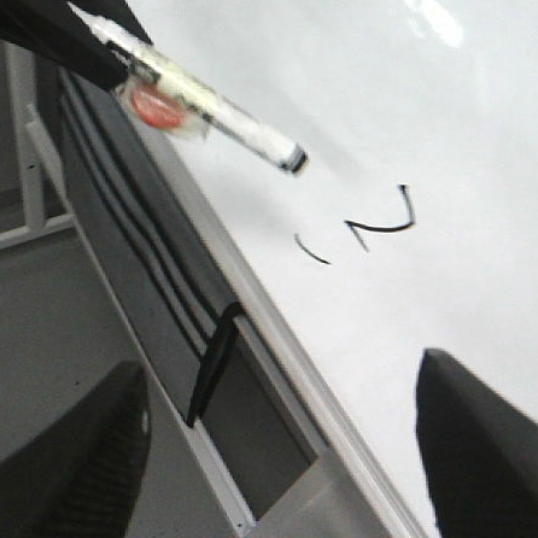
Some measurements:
From the wrist camera view, how far is the marker from the fingertips?
Answer:
16.7 centimetres
